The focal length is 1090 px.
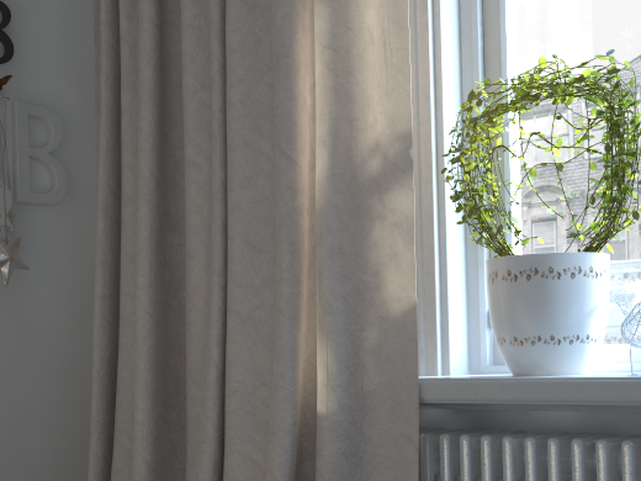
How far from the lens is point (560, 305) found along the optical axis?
1.87m

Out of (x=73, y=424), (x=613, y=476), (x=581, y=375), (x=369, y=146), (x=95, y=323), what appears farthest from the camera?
(x=73, y=424)

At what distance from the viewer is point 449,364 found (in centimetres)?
212

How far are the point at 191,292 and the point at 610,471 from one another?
2.99ft

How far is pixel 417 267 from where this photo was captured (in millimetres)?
2155

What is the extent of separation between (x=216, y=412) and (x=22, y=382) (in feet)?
2.19

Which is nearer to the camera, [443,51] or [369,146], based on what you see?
[369,146]

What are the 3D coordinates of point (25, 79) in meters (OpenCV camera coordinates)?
(-0.71, -0.39, 2.66)

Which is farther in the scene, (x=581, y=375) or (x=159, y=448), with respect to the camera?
(x=159, y=448)

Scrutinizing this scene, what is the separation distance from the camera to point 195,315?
2212 millimetres

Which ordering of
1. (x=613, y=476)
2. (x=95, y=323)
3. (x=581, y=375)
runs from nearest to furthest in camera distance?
1. (x=613, y=476)
2. (x=581, y=375)
3. (x=95, y=323)

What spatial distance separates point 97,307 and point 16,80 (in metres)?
0.64

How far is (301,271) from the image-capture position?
79.5 inches

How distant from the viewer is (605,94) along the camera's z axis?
1.90 metres

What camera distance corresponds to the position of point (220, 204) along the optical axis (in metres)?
2.18

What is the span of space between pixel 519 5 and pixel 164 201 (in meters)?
0.82

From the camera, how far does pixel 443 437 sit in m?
1.94

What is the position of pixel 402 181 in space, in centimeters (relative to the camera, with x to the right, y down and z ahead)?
(14, -10, 196)

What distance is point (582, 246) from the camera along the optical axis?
6.28 feet

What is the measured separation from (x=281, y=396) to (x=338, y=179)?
41 centimetres

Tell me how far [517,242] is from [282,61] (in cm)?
55

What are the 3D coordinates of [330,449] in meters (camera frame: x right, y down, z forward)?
(0.02, 0.38, 1.95)

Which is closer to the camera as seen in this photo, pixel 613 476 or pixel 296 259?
pixel 613 476
